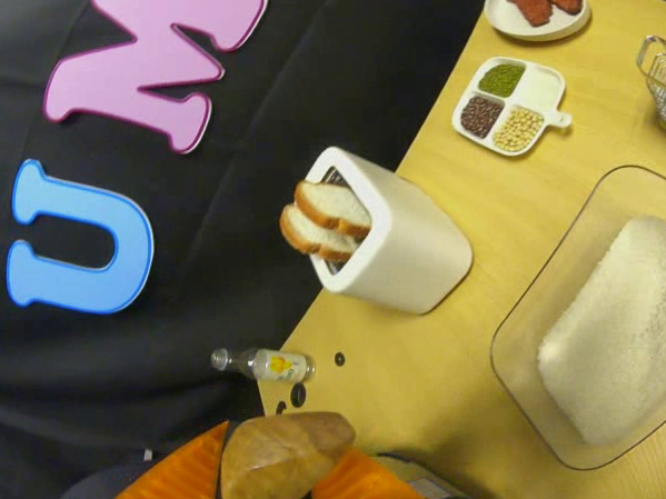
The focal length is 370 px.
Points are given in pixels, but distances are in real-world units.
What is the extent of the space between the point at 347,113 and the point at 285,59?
0.166 metres

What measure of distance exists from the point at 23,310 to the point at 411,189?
0.816 meters

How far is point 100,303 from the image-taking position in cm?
61.5

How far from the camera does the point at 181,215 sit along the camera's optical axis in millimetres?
612

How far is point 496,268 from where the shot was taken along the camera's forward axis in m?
0.427

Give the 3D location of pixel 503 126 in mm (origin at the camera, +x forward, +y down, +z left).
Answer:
(442, -198, -252)

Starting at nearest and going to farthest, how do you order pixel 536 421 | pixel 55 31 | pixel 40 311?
pixel 536 421 < pixel 55 31 < pixel 40 311

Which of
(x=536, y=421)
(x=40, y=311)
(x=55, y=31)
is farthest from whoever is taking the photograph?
(x=40, y=311)

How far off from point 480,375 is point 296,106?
566mm

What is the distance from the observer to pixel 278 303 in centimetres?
77.0

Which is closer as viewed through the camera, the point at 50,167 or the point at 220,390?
the point at 50,167

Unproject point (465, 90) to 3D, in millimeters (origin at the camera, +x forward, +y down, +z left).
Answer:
(514, -297, -235)

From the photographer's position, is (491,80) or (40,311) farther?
(40,311)

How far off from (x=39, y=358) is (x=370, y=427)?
0.760 meters

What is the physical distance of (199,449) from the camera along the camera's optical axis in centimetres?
9.7

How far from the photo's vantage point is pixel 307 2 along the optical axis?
51.2cm

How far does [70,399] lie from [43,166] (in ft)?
2.230

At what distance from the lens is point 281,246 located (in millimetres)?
714

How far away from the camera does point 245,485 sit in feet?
0.235

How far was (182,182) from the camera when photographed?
58.8 cm

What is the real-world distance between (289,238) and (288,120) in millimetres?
302

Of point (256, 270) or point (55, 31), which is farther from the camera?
point (256, 270)

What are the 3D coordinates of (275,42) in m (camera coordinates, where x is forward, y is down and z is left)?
(0.532, -0.420, 0.080)
